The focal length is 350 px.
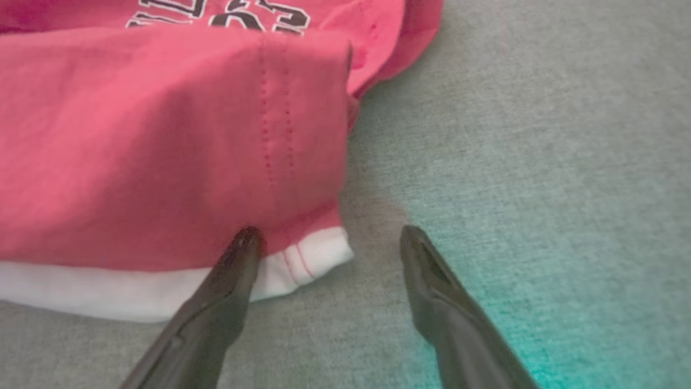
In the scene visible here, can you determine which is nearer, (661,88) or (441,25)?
(661,88)

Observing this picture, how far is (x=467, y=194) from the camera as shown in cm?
10.5

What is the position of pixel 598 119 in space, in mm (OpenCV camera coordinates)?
(81, -24, 116)

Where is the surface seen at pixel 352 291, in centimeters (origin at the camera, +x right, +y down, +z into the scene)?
(0.2, 2.6, 9.2)

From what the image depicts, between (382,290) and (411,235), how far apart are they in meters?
0.017

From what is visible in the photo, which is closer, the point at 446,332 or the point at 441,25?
the point at 446,332

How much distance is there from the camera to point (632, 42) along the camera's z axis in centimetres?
13.6

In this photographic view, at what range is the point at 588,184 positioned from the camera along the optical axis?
4.04 inches

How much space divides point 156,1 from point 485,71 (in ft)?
0.417

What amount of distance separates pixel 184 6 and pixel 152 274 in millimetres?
101

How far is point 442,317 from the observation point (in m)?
0.073

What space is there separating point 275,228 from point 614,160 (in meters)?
0.102

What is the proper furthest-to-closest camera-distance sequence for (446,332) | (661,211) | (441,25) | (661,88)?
(441,25) > (661,88) > (661,211) > (446,332)

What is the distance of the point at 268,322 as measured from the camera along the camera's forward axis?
0.089 metres

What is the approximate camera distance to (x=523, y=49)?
0.141 m

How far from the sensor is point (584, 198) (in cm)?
10.0

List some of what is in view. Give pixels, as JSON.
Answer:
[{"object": "shorts", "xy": [105, 139]}]

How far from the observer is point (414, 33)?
145 millimetres
